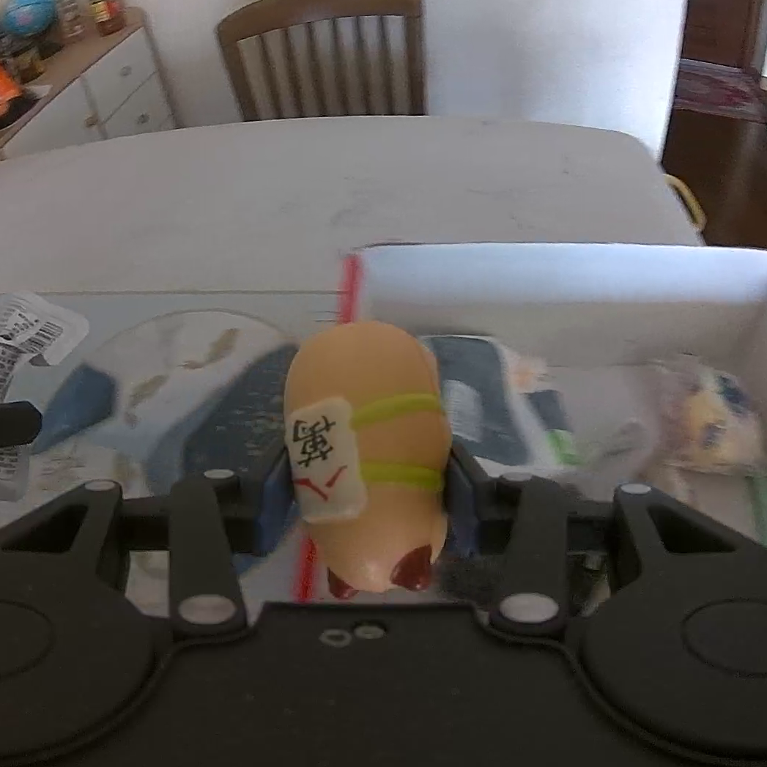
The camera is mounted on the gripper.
<question>At what distance from the camera does the tan capybara toy appear? Reply in plain English.</question>
<answer>The tan capybara toy has a depth from the camera of 11.6 cm.</answer>
<question>Measure the width of the tan capybara toy from the image. Reply in plain English.</question>
<answer>Measured across, the tan capybara toy comes to 3.7 cm.</answer>
<question>I'm curious how long the tan capybara toy is. Reply in plain English.</question>
<answer>The true length of the tan capybara toy, not its pixel size, is 6.5 cm.</answer>
